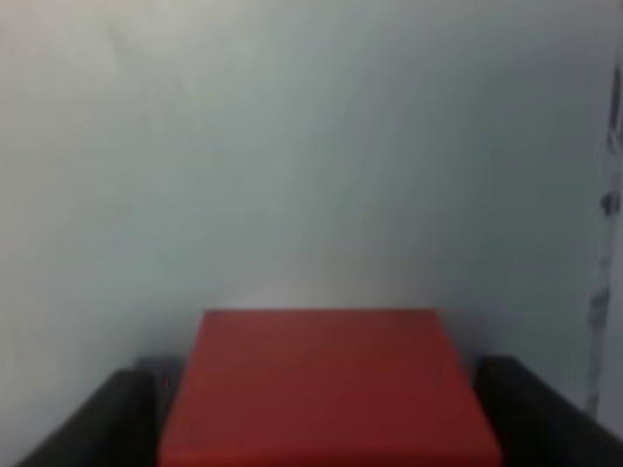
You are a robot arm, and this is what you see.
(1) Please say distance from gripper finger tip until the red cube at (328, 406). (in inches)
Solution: 1 inch.
